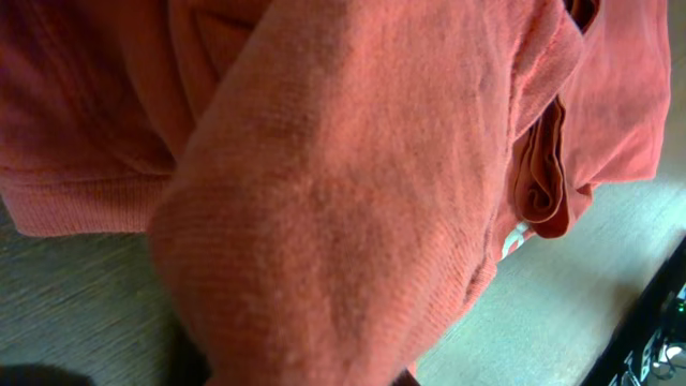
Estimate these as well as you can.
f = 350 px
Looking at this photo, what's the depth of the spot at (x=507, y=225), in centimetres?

Depth: 23.7 centimetres.

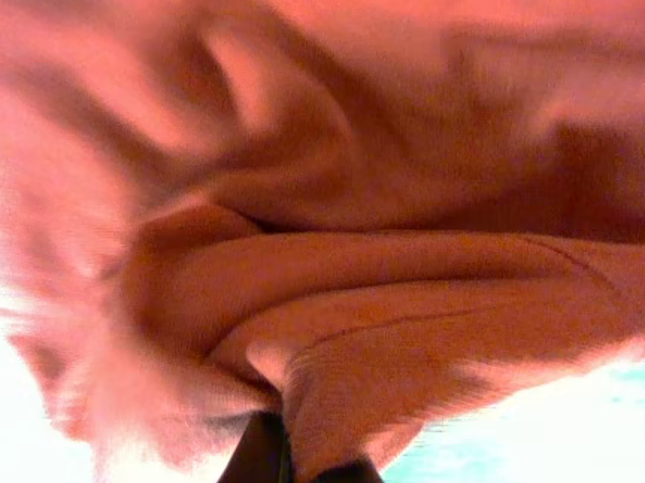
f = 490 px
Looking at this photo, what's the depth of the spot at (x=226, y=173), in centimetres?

Depth: 14.5 centimetres.

